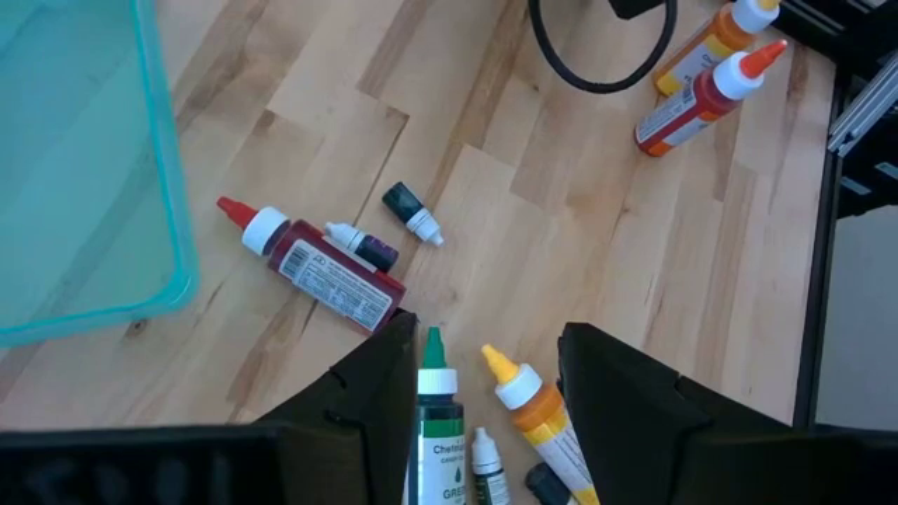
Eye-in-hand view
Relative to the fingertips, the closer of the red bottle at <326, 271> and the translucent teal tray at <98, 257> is the red bottle.
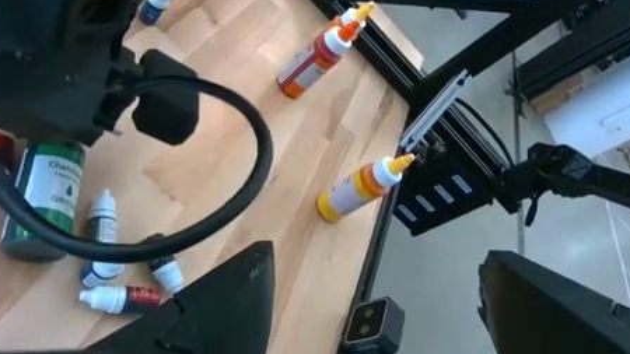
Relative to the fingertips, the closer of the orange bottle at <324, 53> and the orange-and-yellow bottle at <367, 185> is the orange-and-yellow bottle.
